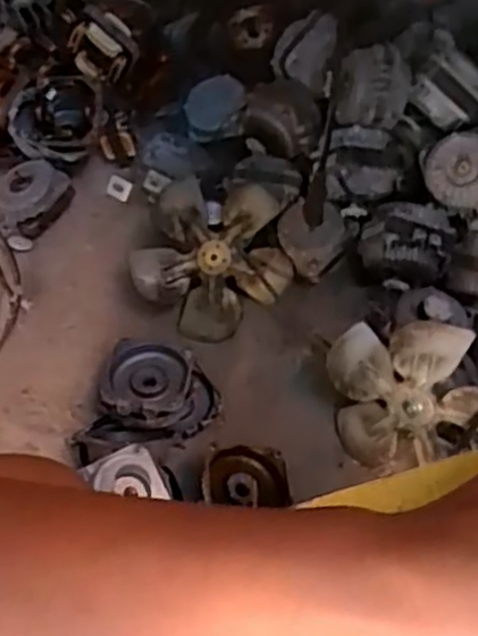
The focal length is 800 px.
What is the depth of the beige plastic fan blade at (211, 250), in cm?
88.9
